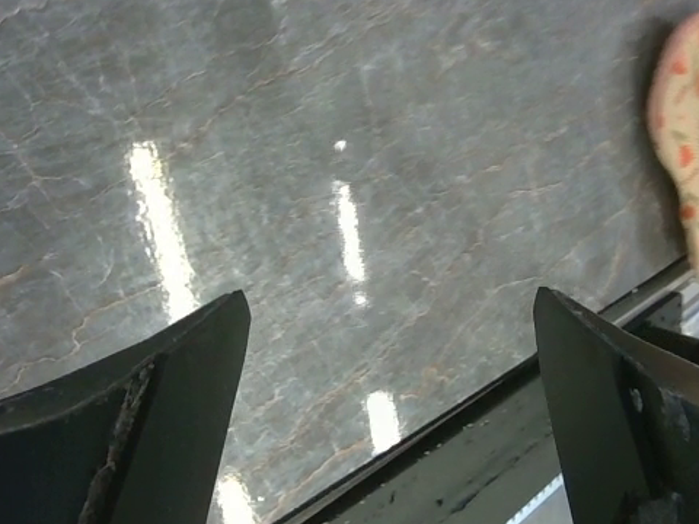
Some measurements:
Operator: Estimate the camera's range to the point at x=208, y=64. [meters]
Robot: 0.269 m or so.
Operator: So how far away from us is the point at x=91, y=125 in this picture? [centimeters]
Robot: About 24.6 cm.
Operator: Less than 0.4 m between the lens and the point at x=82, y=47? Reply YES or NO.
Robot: YES
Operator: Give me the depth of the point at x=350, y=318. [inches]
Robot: The camera is 13.7 in from the point at x=350, y=318.
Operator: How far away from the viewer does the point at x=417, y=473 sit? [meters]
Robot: About 0.411 m from the camera.
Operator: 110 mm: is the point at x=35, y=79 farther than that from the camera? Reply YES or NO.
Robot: YES
